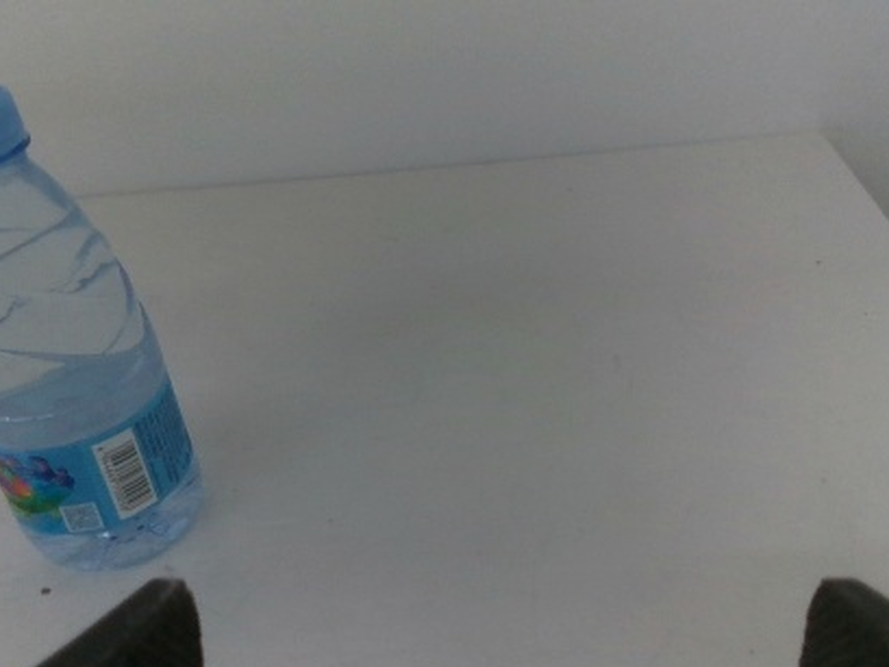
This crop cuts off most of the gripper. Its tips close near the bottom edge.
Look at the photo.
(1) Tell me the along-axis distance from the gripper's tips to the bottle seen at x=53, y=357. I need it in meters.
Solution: 0.189 meters.
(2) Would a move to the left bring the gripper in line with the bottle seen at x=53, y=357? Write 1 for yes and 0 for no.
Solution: 1
